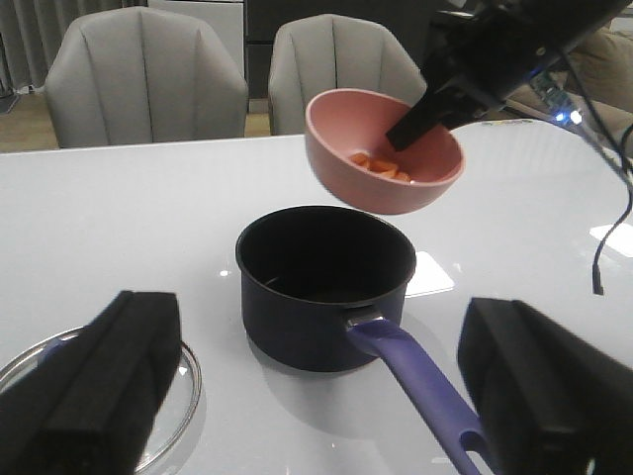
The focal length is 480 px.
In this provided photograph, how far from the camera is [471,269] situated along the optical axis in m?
0.593

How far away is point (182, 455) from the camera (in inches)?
14.26

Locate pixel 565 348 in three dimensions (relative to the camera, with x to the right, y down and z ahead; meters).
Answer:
(0.042, 0.023, 0.083)

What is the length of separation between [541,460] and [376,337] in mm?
281

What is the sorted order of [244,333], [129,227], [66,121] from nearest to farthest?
[244,333]
[129,227]
[66,121]

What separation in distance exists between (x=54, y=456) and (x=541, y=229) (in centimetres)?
72.1

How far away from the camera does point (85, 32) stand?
47.90 inches

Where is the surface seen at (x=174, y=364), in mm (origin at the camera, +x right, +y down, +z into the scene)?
(-30, 31, 101)

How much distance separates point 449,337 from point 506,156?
559 mm

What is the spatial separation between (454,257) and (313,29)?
992 mm

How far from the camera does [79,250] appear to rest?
584mm

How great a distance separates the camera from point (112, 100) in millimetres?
1270

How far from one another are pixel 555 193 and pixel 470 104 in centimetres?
49.8

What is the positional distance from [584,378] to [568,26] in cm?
34.2

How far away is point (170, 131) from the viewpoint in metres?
1.356

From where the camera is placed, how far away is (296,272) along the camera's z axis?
55.2 centimetres

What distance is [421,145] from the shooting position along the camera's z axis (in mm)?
429

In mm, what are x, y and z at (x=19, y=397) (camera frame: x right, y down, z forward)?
(-42, 26, 70)

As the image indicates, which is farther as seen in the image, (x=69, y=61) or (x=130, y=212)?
(x=69, y=61)

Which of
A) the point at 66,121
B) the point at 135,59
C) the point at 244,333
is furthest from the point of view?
the point at 135,59

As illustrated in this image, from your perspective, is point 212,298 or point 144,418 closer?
point 144,418

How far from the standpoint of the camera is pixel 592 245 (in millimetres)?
662

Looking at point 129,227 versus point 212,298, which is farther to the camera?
point 129,227
